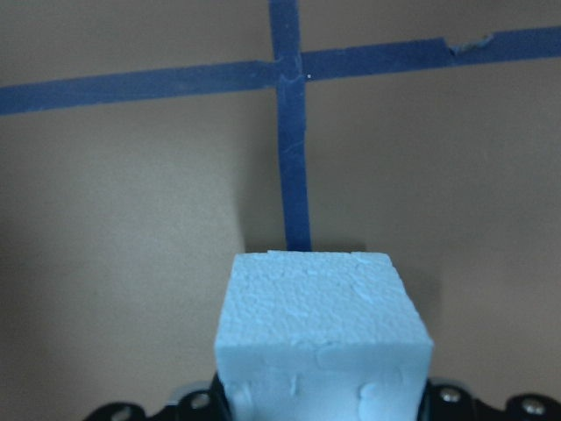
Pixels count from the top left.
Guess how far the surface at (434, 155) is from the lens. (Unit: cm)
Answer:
Depth: 15.0 cm.
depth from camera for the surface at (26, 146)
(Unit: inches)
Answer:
Estimated at 6.0 in.
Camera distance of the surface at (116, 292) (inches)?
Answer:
6.8 in, roughly.
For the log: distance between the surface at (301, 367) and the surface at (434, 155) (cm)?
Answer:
Around 9.0 cm, point to point.
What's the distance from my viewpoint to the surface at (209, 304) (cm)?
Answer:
The depth is 17.3 cm.
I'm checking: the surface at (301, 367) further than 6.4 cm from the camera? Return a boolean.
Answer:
true
